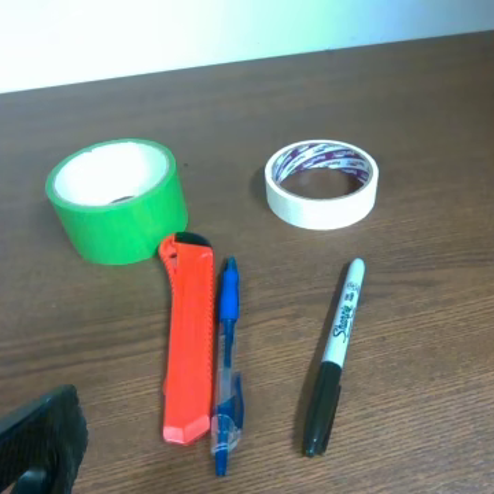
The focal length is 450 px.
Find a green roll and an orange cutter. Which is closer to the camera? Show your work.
Green roll: at (113, 187), depth ≈ 36.5 cm
Orange cutter: at (185, 249), depth ≈ 30.7 cm
Compare the depths: 30.7 < 36.5
Answer: orange cutter
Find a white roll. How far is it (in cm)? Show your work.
Pixel: (332, 213)
Edge pixels: (266, 185), (376, 185)
Span in pixels = 376 - 266 = 110 px
Physical span ≈ 8.5 cm
Distance = focal length × physical span / span in pixels = 450 × 8.5 / 110 = 34.8 cm
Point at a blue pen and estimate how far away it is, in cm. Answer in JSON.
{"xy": [228, 416], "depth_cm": 23.1}
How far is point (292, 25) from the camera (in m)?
0.574
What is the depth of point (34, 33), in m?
0.502
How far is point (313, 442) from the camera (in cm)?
21.9
